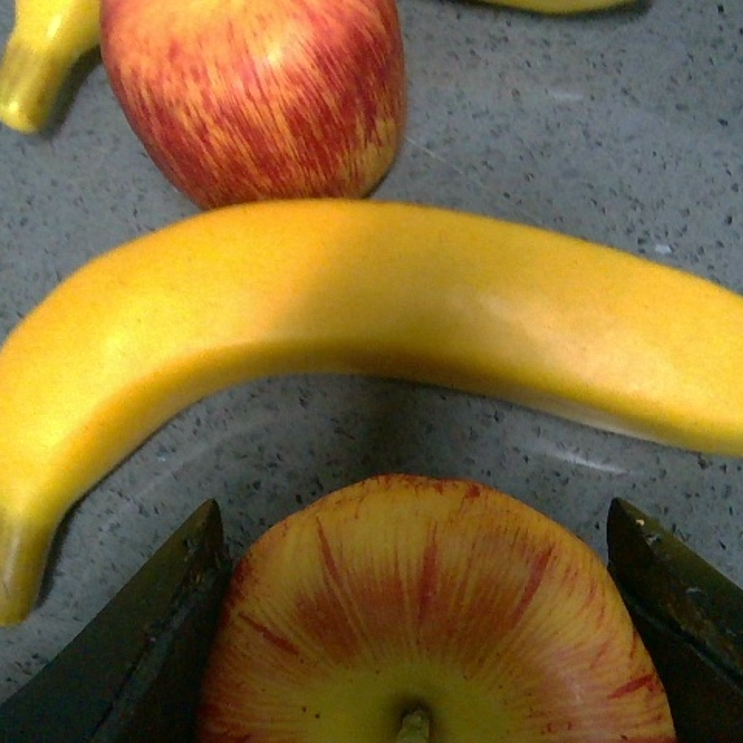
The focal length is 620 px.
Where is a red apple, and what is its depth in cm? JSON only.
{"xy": [253, 99], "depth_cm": 12.0}
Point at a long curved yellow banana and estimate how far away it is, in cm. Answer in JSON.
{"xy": [567, 325], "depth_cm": 11.8}
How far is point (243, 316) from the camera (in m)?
0.126
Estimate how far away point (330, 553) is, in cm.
7.5
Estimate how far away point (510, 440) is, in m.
0.149
